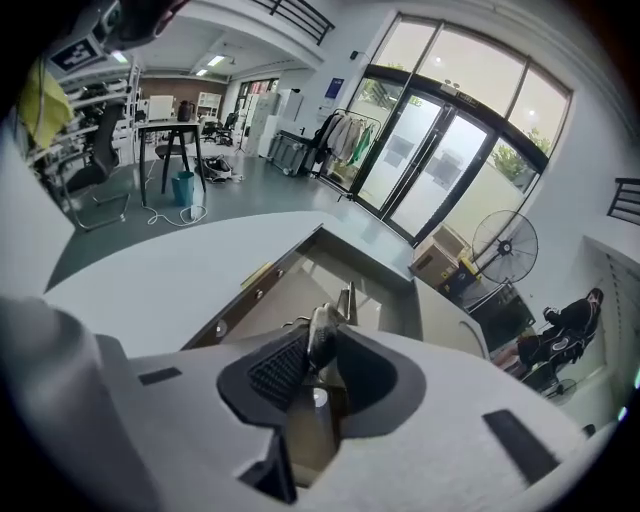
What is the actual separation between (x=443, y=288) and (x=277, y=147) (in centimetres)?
389.8

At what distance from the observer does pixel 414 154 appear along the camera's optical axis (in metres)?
1.968

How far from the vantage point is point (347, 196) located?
284.4 cm

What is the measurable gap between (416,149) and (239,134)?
4.818 metres

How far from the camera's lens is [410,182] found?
2.170 metres

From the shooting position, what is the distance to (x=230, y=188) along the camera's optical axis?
157.6cm

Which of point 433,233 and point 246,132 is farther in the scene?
point 246,132

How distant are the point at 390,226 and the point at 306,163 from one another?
82.54 inches

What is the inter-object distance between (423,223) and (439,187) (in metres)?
0.645

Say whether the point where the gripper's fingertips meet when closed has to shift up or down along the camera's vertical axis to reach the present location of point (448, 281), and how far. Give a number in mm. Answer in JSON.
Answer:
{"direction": "down", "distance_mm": 373}

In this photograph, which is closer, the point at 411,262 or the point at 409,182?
the point at 411,262

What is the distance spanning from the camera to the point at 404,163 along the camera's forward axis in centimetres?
212.3

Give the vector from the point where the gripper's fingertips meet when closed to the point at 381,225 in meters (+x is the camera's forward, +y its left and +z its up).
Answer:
(2.436, -1.090, 0.500)

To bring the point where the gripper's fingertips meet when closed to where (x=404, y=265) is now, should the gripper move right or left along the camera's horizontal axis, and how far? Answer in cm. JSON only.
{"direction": "right", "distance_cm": 110.0}

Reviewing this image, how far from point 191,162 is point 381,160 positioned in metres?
3.227

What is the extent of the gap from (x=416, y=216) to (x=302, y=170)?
2.384m

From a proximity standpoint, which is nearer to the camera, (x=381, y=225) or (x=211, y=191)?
(x=211, y=191)

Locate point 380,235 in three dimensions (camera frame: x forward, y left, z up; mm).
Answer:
(2181, -909, 229)

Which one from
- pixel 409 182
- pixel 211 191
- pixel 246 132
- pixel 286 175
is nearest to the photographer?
pixel 211 191

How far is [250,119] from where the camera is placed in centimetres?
334.3

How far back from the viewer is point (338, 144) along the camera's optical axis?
216.7cm

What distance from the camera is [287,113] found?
2525mm

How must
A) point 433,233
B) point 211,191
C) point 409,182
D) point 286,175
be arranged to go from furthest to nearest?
point 286,175, point 409,182, point 433,233, point 211,191

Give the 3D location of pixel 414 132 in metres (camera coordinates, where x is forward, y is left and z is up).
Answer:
(1.826, -1.527, 1.923)

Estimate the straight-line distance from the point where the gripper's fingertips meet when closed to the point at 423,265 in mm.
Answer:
2008

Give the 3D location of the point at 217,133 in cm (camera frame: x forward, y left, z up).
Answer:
(391.7, 369.4, 419.9)

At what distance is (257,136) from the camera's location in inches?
119.40
